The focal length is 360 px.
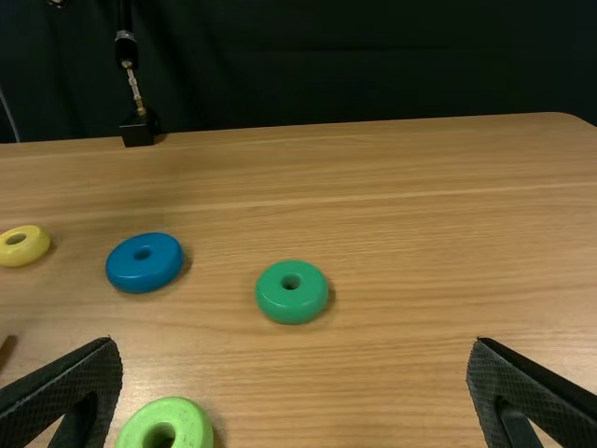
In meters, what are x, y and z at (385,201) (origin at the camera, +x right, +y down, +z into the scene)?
(0.105, -0.028, 0.409)

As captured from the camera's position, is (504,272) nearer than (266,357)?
No

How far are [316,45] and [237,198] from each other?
368 millimetres

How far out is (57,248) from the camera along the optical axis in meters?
0.369

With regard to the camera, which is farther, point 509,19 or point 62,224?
point 509,19

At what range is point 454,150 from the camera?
0.500 metres

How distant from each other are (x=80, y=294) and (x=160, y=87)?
499mm

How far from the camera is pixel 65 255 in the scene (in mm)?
360

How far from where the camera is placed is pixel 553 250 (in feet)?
1.082

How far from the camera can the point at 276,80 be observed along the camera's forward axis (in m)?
0.671

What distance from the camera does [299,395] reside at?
23.2 cm

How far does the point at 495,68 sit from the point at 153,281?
671mm

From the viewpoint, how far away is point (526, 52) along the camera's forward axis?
623mm

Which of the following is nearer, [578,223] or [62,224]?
[578,223]

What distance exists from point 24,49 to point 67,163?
27.9 cm

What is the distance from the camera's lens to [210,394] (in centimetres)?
23.6

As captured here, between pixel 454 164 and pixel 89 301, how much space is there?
44.1 cm

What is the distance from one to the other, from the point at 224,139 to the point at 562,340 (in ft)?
1.599

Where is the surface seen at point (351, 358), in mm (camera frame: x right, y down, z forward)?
(41, 93, 252)

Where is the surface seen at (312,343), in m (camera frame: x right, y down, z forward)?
(0.014, 0.086, 0.264)

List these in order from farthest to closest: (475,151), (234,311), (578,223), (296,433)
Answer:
(475,151) > (578,223) > (234,311) > (296,433)

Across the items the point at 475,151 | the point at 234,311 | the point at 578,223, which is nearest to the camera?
the point at 234,311

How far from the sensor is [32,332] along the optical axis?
0.284 m
